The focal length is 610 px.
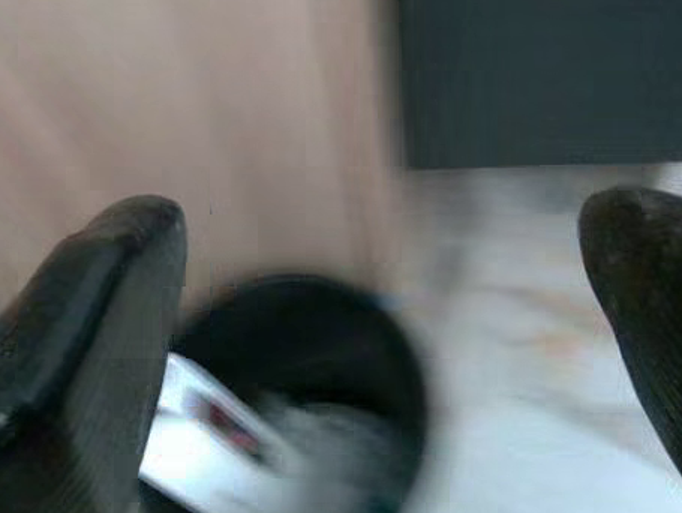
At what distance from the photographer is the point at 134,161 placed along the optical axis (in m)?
0.524

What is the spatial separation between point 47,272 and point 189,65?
408 millimetres

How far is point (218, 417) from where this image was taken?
0.598 meters

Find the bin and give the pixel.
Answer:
(403, 374)

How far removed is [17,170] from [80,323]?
55.9 centimetres

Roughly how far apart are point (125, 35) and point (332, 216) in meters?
0.240

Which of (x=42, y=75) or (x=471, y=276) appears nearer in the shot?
(x=42, y=75)

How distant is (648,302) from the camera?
8.4cm

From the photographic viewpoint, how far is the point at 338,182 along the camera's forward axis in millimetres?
528

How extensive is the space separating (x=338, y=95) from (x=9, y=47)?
0.824 feet

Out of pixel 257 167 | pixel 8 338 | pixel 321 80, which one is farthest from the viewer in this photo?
pixel 257 167

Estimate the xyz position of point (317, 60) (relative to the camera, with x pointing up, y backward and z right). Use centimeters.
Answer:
(14.2, -43.2, -1.8)

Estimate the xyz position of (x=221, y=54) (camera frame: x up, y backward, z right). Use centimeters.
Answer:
(14.8, -43.2, -8.8)

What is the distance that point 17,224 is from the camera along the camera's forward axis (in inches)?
23.91

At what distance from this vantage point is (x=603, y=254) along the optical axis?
0.096 m

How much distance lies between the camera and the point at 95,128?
1.625 ft

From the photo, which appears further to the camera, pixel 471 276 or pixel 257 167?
pixel 471 276

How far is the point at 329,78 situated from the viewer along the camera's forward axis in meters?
0.444
